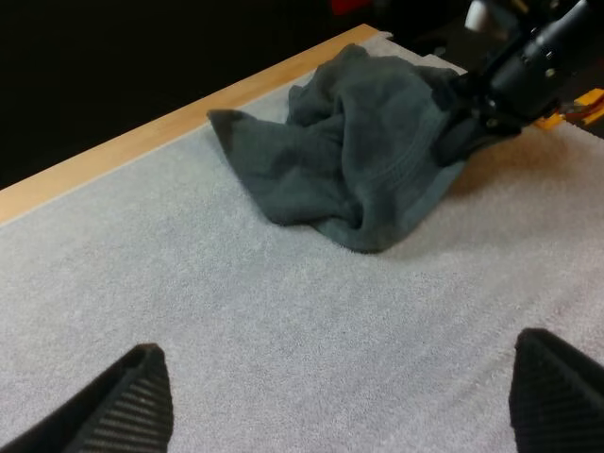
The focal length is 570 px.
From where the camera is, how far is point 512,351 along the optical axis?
18.35 inches

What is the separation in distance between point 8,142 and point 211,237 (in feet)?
0.948

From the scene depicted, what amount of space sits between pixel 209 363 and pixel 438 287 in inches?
8.13

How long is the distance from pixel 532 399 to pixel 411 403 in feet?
1.194

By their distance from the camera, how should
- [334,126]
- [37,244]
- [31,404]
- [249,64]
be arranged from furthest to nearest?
1. [249,64]
2. [334,126]
3. [37,244]
4. [31,404]

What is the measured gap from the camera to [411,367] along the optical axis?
45.8 cm

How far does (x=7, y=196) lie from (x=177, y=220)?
0.596 feet

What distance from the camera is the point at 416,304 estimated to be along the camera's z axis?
0.497 m

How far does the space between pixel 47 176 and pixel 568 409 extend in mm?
622

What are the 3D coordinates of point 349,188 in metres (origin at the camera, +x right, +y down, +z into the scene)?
(0.035, -0.048, 0.569)

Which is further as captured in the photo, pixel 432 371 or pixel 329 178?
pixel 329 178

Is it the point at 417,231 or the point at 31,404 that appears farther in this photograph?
the point at 417,231

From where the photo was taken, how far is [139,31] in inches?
30.45

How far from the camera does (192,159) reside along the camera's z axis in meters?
0.625

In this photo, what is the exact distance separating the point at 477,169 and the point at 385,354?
9.68 inches

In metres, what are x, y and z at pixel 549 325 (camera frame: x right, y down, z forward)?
(0.196, 0.073, 0.481)

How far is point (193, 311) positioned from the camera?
496mm

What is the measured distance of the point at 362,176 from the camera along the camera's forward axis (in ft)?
1.837

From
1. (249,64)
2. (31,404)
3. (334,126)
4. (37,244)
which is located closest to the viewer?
(31,404)

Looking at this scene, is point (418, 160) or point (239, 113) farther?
point (239, 113)

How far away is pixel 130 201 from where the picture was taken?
1.913 ft

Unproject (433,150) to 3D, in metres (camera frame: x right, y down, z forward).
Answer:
(0.113, -0.082, 0.547)

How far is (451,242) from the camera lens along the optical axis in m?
0.541
